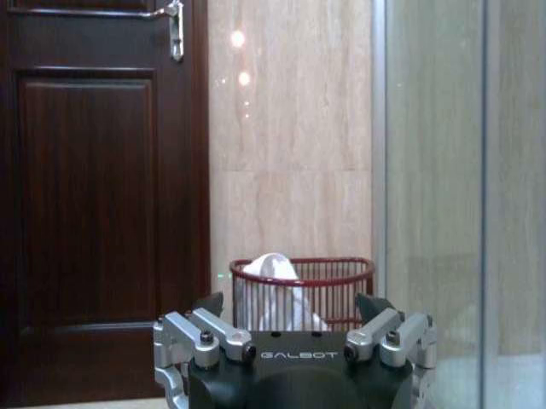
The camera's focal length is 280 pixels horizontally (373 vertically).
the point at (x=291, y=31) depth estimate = 0.839 m
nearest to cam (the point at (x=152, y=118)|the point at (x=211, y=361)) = the point at (x=211, y=361)
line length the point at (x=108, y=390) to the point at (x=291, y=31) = 1.052 m
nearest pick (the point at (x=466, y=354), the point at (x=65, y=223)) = the point at (x=466, y=354)
